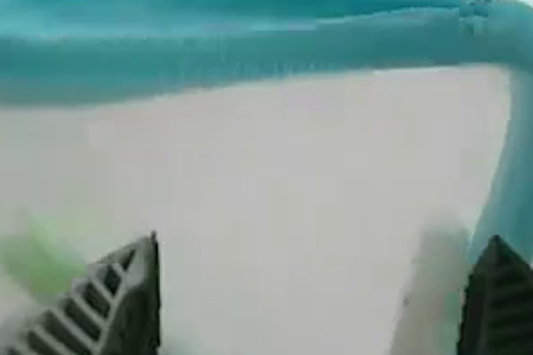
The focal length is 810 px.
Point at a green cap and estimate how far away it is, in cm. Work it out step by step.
Position in the image: (42, 262)
Edges: (19, 283), (56, 242)
Apparent span = √((56 − 19)² + (283 − 242)²) = 55 px
True span ≈ 2.2 cm
Depth = focal length × true span / apparent span = 810 × 2.2 / 55 = 32.4 cm
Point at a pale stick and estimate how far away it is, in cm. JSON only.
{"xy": [417, 327], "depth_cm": 31.8}
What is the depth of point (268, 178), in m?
0.363
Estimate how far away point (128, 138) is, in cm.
37.9
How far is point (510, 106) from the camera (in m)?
0.389
